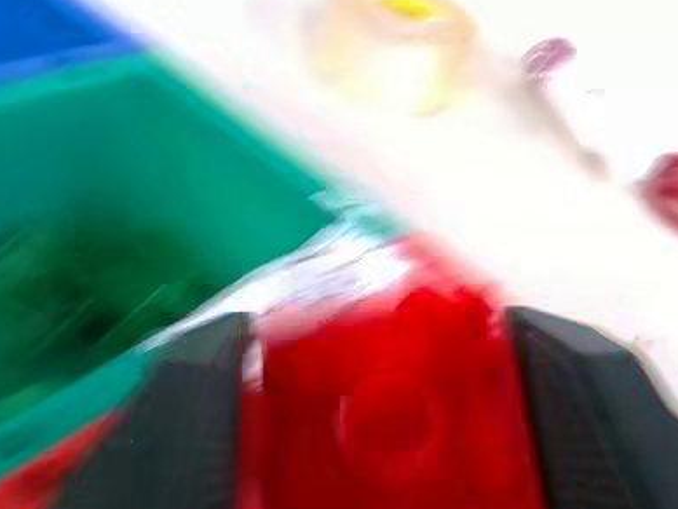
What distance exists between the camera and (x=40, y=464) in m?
0.118

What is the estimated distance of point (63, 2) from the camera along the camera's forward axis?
0.271 meters

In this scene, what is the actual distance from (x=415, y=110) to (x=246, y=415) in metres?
0.376

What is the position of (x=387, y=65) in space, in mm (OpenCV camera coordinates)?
(30, -114, 422)

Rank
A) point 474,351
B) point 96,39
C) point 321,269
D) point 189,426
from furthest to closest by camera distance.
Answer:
point 96,39 → point 321,269 → point 474,351 → point 189,426

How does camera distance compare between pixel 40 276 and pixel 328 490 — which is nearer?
pixel 328 490

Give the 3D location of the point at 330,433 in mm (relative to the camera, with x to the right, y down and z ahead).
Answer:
(-1, 22, 86)

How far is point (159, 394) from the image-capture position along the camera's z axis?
7.0 cm

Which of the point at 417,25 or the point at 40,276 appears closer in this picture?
the point at 40,276

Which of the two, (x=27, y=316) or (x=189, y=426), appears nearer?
(x=189, y=426)

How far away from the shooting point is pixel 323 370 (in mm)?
89

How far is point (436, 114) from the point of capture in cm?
45.5

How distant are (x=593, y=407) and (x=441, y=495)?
23 millimetres

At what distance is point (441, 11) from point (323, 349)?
39.6 cm

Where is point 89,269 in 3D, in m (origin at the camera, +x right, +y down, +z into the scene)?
(-0.087, 0.005, 0.240)

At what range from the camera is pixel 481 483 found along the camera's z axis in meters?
0.080

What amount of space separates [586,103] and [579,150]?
0.100 feet

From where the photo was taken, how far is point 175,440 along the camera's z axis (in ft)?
0.214

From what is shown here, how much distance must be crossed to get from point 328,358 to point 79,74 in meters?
0.178

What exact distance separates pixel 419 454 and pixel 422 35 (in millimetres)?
374

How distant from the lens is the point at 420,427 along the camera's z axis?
0.276 ft

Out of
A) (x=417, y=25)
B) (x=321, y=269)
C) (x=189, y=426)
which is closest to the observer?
(x=189, y=426)

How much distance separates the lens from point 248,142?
0.234 meters
